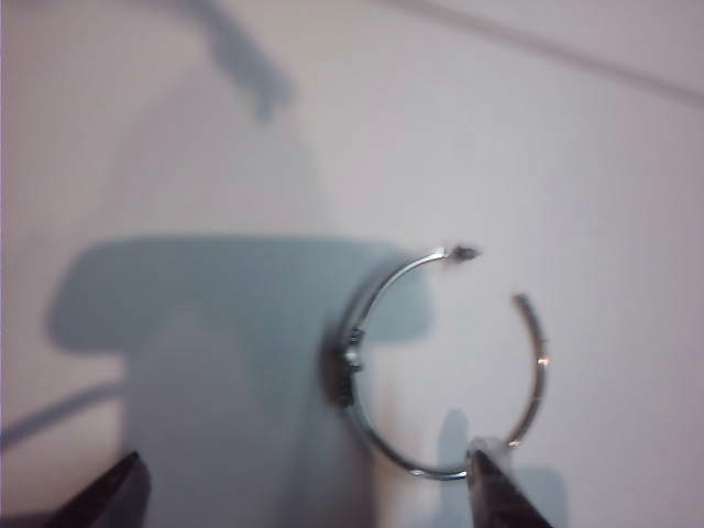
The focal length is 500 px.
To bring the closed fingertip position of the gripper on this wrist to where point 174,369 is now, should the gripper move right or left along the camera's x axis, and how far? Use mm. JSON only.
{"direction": "left", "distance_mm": 33}

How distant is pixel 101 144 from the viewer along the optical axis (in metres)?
0.116

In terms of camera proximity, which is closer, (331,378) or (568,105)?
(331,378)

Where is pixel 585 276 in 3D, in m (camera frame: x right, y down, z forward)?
(0.065, 0.004, 0.142)

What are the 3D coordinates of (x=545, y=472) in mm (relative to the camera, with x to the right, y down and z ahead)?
(49, 55, 131)

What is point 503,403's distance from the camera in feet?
0.429

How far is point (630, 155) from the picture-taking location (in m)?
0.153

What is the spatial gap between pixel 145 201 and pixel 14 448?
0.058 metres

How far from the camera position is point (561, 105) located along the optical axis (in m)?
0.149

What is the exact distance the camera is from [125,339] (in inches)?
4.39

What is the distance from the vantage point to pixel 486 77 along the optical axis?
14.4 cm

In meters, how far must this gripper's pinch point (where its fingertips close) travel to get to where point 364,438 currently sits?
0.027

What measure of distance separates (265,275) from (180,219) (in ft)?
0.078

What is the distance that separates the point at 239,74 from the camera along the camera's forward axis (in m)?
0.127

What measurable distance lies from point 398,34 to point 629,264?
0.307 ft

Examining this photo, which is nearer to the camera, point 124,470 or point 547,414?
point 124,470

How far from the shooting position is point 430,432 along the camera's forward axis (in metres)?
0.125

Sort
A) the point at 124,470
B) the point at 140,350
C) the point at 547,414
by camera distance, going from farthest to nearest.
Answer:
the point at 547,414 → the point at 140,350 → the point at 124,470

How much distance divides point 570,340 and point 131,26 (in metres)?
0.139

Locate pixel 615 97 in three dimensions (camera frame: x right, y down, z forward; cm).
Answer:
(7.9, -5.1, 15.4)

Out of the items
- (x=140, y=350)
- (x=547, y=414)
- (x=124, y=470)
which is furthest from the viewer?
(x=547, y=414)

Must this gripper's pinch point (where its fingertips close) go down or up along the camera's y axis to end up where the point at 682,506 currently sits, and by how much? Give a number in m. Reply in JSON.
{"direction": "down", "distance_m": 0.031}

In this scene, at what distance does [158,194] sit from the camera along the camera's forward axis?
0.387ft

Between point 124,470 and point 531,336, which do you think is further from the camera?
point 531,336

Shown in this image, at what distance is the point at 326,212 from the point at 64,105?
6.5cm

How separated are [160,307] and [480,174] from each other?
90mm

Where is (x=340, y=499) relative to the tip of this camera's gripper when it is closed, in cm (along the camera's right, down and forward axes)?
(0.5, 1.8, 2.1)
